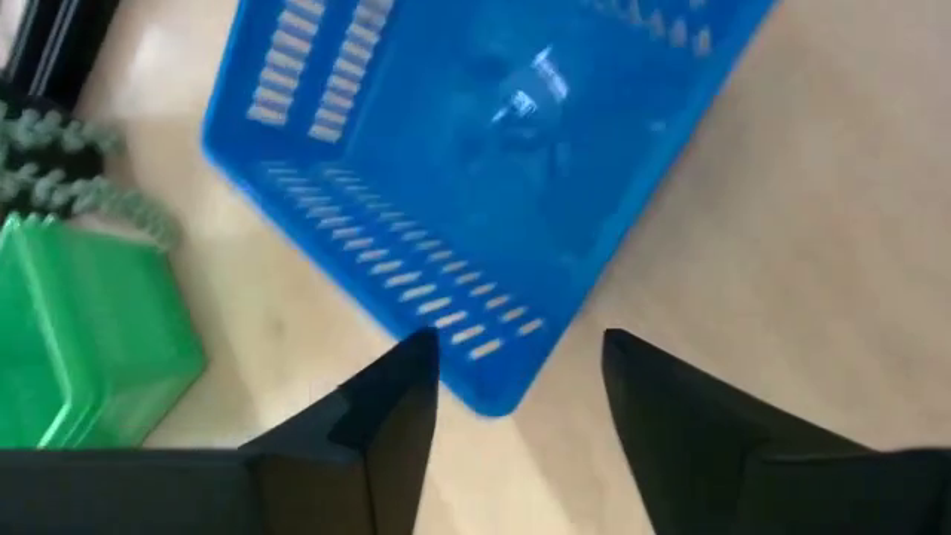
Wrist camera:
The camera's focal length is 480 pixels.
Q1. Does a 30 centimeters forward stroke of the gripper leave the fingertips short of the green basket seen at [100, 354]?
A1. No

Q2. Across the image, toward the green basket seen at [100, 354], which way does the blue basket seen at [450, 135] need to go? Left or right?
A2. left

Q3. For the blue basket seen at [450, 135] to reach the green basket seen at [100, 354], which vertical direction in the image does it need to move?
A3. down

